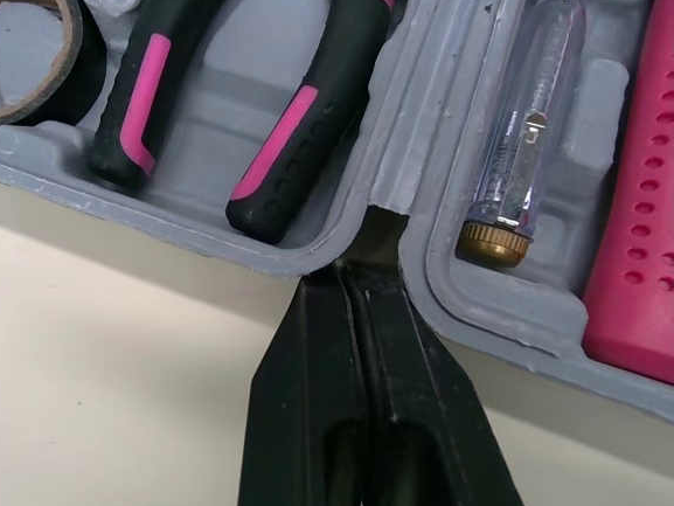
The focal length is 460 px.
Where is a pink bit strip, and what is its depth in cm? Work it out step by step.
Pixel: (158, 48)
Edges: (135, 163), (153, 33)
Size in the image = √((153 − 135)² + (163 − 33)²) = 131 px
True size ≈ 3.0 cm
Distance = focal length × true size / size in the image = 460 × 3.0 / 131 = 10.5 cm
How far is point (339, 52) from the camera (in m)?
0.098
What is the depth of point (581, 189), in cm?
9.9
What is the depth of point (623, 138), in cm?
9.8
